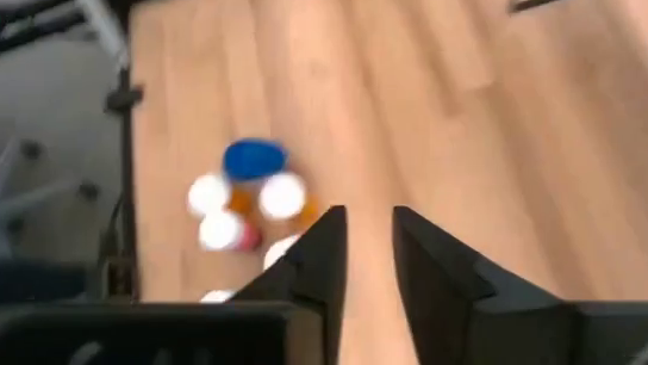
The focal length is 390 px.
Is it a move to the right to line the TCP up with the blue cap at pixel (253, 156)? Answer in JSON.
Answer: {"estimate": false}
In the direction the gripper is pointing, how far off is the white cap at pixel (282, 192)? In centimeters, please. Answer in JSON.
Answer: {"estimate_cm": 25.3}
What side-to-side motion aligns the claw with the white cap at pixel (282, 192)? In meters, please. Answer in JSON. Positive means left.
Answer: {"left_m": 0.065}
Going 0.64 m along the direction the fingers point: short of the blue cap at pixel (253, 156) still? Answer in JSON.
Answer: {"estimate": false}
